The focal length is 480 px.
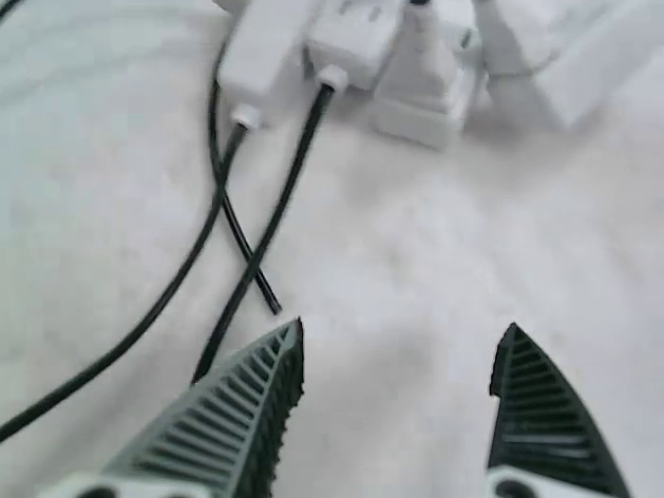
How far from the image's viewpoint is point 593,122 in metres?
0.141

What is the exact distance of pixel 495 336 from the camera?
0.131 metres

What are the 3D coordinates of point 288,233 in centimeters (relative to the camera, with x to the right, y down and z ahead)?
(-1.3, -0.5, 14.3)

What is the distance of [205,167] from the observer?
0.154 m

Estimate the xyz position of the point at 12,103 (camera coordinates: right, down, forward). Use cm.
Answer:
(-11.5, -5.2, 16.9)

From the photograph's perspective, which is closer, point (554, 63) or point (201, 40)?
point (554, 63)

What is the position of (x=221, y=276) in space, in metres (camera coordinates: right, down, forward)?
(-0.033, 0.008, 0.143)

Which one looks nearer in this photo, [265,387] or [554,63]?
[265,387]

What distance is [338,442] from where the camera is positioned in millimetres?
130

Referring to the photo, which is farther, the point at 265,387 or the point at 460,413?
the point at 460,413

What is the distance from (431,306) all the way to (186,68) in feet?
0.373

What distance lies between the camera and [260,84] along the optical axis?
135 millimetres

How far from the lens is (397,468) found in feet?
0.417

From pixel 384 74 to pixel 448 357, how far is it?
8.1cm

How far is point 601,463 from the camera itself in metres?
0.082

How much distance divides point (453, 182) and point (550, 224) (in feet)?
0.095

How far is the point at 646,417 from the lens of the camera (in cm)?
12.5

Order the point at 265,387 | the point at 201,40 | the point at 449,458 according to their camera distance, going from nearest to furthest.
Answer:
the point at 265,387
the point at 449,458
the point at 201,40

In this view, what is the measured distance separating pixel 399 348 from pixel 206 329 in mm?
56

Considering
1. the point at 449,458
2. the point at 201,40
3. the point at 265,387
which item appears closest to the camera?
the point at 265,387

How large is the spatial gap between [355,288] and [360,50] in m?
0.068

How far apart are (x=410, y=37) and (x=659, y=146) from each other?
0.077m

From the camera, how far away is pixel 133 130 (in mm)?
160
